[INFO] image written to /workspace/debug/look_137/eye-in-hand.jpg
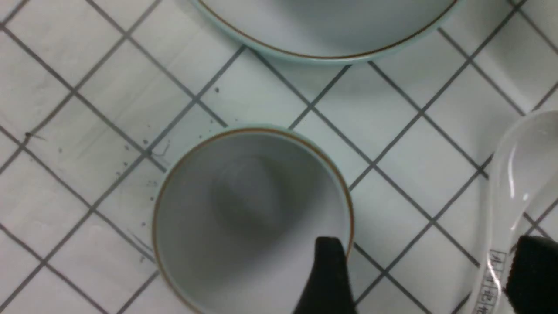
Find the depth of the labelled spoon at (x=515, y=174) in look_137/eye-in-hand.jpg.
~22.1 centimetres.
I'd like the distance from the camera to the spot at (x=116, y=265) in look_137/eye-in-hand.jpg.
~21.6 centimetres.
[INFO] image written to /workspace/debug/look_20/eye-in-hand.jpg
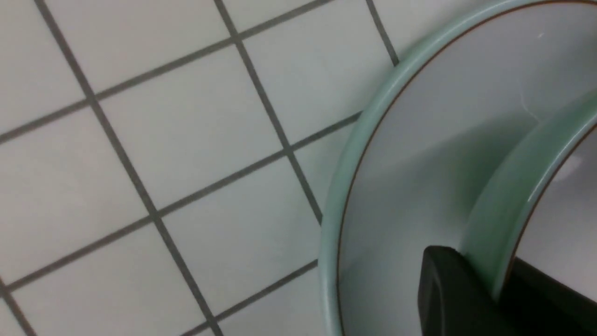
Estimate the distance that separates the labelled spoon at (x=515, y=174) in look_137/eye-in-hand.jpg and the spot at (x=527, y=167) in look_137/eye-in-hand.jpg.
~0.7 centimetres.
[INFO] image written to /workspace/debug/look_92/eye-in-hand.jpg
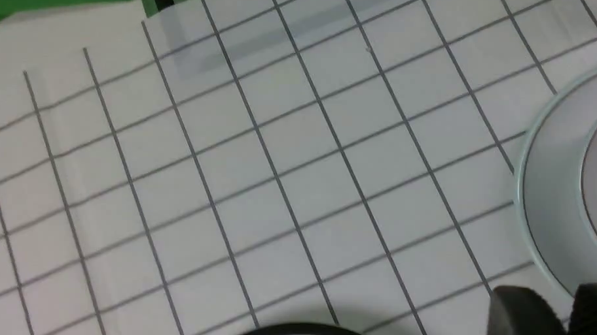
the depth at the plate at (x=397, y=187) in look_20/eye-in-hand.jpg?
~13.2 centimetres.
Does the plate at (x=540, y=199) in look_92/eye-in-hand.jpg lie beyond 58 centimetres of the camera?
No.
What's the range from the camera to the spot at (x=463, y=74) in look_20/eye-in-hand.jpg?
~13.2 centimetres.
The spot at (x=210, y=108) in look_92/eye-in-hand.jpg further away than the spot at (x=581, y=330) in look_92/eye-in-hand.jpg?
Yes.
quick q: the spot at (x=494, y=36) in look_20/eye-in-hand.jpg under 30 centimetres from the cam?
Yes.
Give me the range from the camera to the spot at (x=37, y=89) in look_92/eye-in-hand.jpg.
~43.9 centimetres.
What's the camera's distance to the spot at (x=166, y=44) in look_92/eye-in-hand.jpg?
~43.0 centimetres.
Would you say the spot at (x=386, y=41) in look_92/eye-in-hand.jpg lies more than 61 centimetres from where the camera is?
No.
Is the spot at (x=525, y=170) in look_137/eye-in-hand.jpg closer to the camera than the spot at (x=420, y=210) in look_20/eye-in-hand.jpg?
No.
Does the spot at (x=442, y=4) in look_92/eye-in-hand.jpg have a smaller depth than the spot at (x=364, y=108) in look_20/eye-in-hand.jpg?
No.
